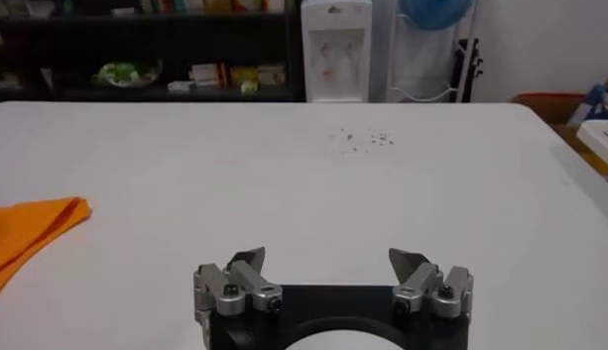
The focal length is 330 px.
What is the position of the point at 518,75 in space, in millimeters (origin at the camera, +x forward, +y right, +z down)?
(1720, 1144, -529)

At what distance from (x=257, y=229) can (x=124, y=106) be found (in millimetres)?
541

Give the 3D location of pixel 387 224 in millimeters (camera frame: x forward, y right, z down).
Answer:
(380, 97, 58)

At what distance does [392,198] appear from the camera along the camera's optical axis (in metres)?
0.417

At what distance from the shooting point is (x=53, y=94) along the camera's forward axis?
6.069 ft

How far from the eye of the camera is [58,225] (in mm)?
415

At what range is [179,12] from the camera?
5.441 feet

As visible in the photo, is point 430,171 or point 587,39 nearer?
point 430,171

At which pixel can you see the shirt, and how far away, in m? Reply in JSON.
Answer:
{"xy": [31, 227], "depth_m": 0.411}

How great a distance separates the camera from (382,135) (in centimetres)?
55.8

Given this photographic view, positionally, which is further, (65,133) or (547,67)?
(547,67)

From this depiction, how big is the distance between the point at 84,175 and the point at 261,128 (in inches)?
11.44

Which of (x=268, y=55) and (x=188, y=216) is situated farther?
(x=268, y=55)

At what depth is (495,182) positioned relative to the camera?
0.430m

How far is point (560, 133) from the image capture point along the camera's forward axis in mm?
1488

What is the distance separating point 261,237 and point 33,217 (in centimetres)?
30.4

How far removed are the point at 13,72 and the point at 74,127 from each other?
1.884 meters

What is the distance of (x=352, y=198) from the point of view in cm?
42.2
